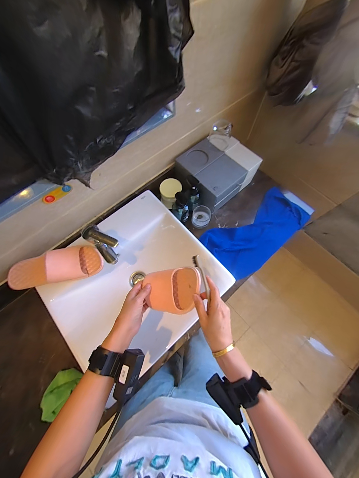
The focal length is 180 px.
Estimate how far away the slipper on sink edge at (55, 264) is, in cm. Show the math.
Edge pixels: (7, 276), (102, 259)
True size ≈ 27.6 cm
Size in pixels = √((102 - 7)² + (276 - 259)²) = 97 px
Distance = focal length × true size / size in pixels = 180 × 27.6 / 97 = 51.2 cm
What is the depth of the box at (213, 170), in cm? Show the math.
Edge pixels: (199, 204), (257, 155)
True size ≈ 31.5 cm
Size in pixels = √((257 - 199)² + (204 - 155)²) = 76 px
Distance = focal length × true size / size in pixels = 180 × 31.5 / 76 = 74.6 cm
